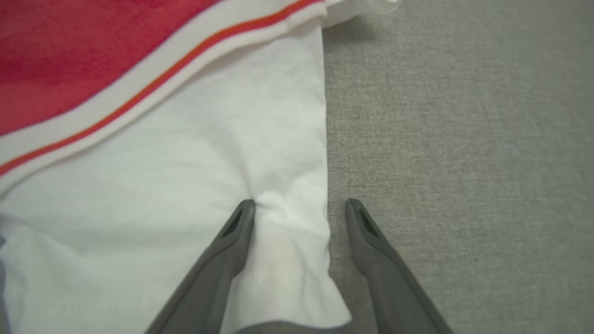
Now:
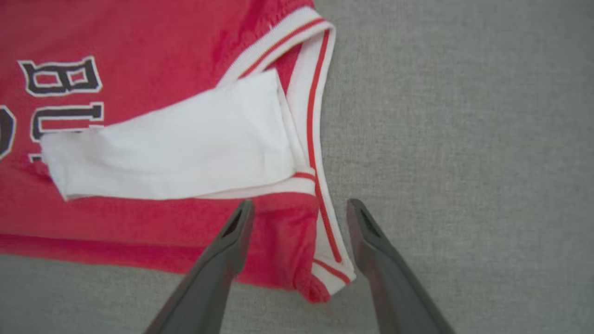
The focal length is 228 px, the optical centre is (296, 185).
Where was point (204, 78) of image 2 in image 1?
out of view
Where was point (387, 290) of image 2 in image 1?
on the gripper
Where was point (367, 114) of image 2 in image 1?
[434, 16]
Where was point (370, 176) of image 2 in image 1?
[456, 60]
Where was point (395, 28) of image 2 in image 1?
out of view
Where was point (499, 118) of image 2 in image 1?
[539, 28]
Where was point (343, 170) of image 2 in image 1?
[429, 55]
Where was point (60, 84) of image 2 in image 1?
out of view
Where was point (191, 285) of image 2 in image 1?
on the gripper
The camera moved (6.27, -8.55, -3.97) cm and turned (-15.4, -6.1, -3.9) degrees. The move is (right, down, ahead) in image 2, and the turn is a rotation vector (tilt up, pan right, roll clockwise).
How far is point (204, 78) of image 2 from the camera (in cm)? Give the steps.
Match in image 1: out of view, so can't triangulate
Estimated depth ≈ 13.5 cm
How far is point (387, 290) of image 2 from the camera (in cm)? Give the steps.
Match in image 1: it moves with the camera, so can't triangulate
Estimated depth ≈ 6.6 cm
